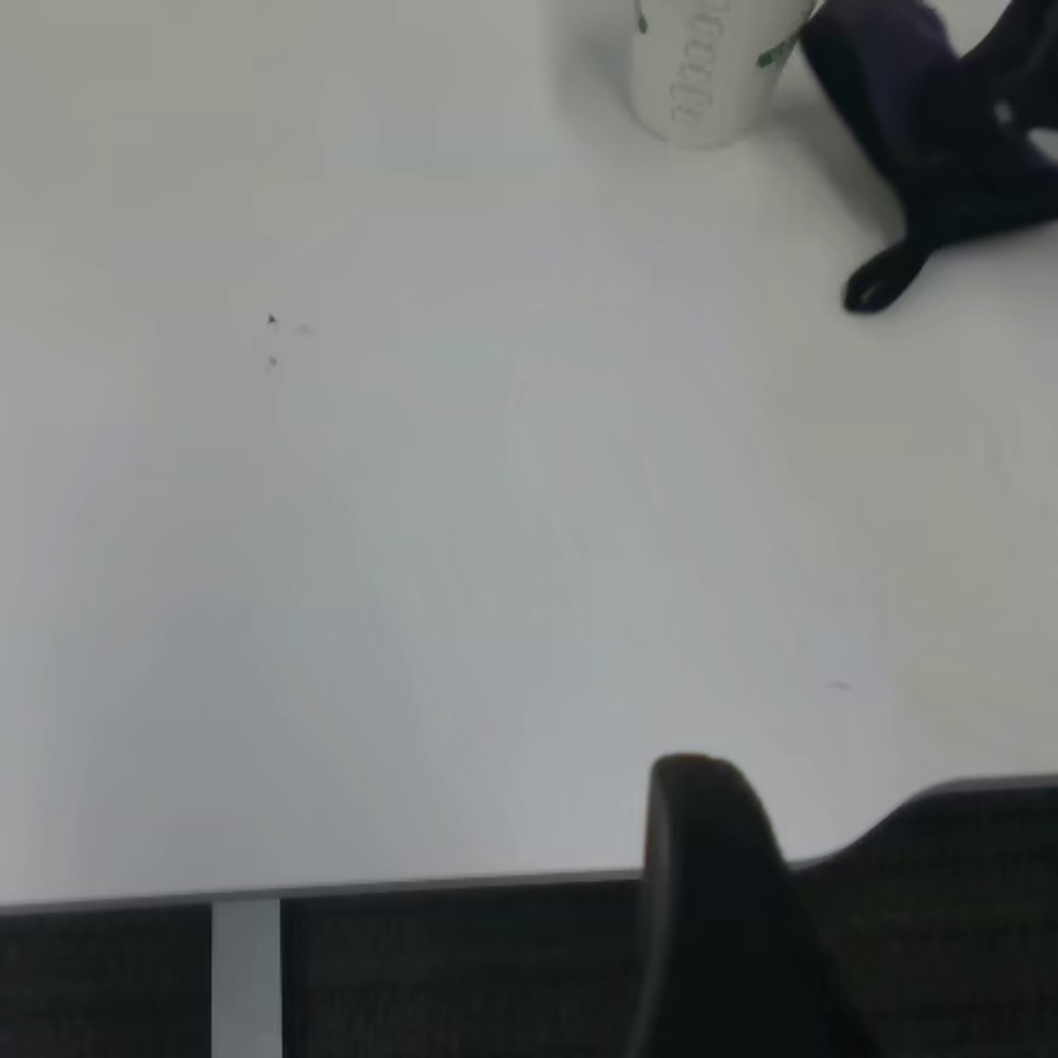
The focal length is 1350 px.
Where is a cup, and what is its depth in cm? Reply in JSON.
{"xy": [706, 56], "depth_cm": 53.8}
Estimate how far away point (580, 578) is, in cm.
50.7
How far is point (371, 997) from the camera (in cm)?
123.3
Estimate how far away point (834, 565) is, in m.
0.509
